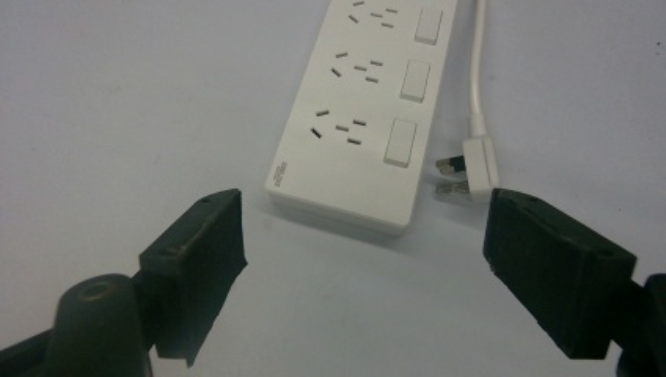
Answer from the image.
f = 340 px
pixel (608, 84) observed depth	238 mm
camera range to pixel (84, 128)	238 mm
depth margin pixel (509, 347) over pixel (132, 299)	130 mm
farther from viewpoint pixel (324, 206) vs pixel (625, 55)	pixel (625, 55)
pixel (292, 80) z-depth	245 mm
